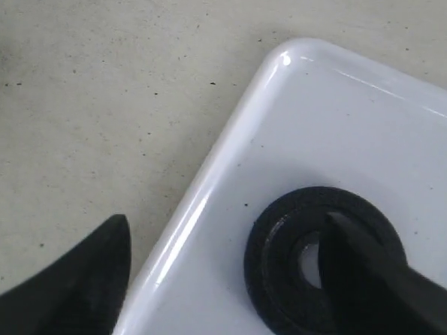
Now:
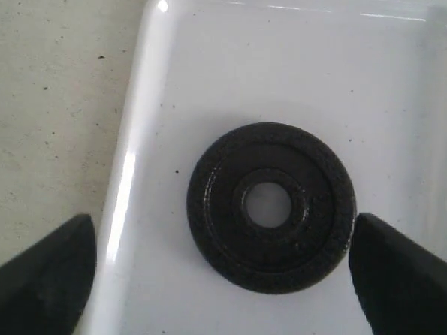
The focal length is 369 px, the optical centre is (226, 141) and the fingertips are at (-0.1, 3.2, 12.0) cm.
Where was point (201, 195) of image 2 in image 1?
[265, 235]
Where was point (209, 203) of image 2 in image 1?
[270, 245]
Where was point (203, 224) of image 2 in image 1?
[259, 262]
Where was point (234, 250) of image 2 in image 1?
[279, 296]
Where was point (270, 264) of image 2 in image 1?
[308, 320]
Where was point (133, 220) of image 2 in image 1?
[194, 235]
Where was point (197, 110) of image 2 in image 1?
[283, 157]
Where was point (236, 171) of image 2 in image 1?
[303, 225]
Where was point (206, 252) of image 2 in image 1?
[254, 289]
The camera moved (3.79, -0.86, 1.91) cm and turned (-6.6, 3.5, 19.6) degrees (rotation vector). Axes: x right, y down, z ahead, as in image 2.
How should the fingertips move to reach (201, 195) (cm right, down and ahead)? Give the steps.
In image 1: (265, 235)
Lens distortion: small
Corrected for the turn = (265, 235) rotated by (6.6, -3.5, -19.6) degrees = (264, 177)
Parallax in x = 264 - 201 = 63 px
Pixels from centre = 264 - 226 = 38 px
Depth = (focal length * move right - pixels from centre * move ahead) / parallax = (369 * 3.79 - 38 * 1.91) / 63 = (1398.51 - 72.58) / 63 = 1325.93 / 63 = 21.0 cm
Right of the camera = (x - centre x) * depth / focal length = (201 - 226) * 21.0 / 369 = -1.4 cm
Down from the camera = (y - centre y) * depth / focal length = (195 - 141) * 21.0 / 369 = 3.1 cm
From the fingertips = (right, down, depth) - fingertips = (-1.4, 3.1, 21.0) - (-0.1, 3.2, 12.0) = (-1.3, -0.1, 9.0) cm
Between the fingers? no
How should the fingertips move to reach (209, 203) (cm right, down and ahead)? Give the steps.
In image 1: (270, 245)
Lens distortion: small
Corrected for the turn = (270, 245) rotated by (6.6, -3.5, -19.6) degrees = (271, 184)
Parallax in x = 271 - 209 = 62 px
Pixels from centre = 271 - 226 = 45 px
Depth = (focal length * move right - pixels from centre * move ahead) / parallax = (369 * 3.79 - 45 * 1.91) / 62 = (1398.51 - 85.95) / 62 = 1312.56 / 62 = 21.2 cm
Right of the camera = (x - centre x) * depth / focal length = (209 - 226) * 21.2 / 369 = -1.0 cm
Down from the camera = (y - centre y) * depth / focal length = (203 - 141) * 21.2 / 369 = 3.6 cm
From the fingertips = (right, down, depth) - fingertips = (-1.0, 3.6, 21.2) - (-0.1, 3.2, 12.0) = (-0.9, 0.4, 9.2) cm
Between the fingers? no
